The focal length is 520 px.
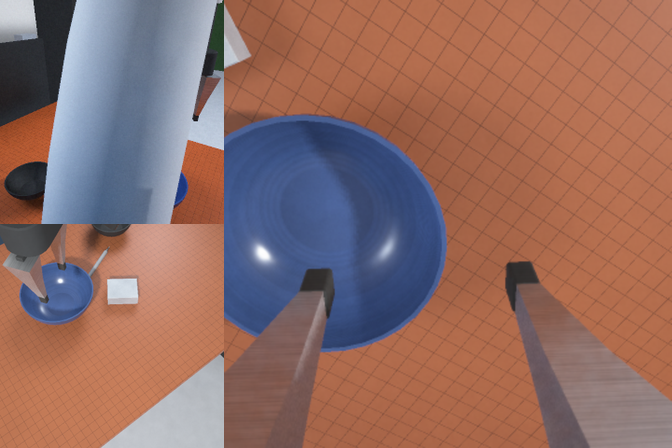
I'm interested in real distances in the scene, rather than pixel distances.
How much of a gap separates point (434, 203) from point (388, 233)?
0.071 meters

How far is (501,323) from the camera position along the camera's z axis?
0.401 meters

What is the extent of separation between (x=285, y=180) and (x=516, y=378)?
24.3cm

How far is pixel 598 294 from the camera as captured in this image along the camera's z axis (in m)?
0.395

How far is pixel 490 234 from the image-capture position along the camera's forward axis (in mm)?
368

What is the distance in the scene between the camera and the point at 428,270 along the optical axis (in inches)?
12.96

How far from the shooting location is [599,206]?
363 millimetres

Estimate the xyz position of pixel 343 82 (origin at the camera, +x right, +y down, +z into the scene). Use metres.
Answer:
(-0.065, -0.087, 0.316)

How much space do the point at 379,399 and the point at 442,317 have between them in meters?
0.096

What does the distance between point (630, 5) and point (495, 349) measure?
0.259 meters

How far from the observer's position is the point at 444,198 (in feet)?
1.160

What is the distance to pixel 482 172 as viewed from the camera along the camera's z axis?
34.7 cm

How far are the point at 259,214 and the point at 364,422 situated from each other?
0.207m

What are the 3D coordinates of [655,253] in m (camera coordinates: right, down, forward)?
(0.150, 0.021, 0.382)

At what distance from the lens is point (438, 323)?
0.398m

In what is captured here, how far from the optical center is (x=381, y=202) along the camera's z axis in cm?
34.6

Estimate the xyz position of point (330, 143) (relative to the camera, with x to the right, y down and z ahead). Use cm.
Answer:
(-7.3, -5.0, 32.1)
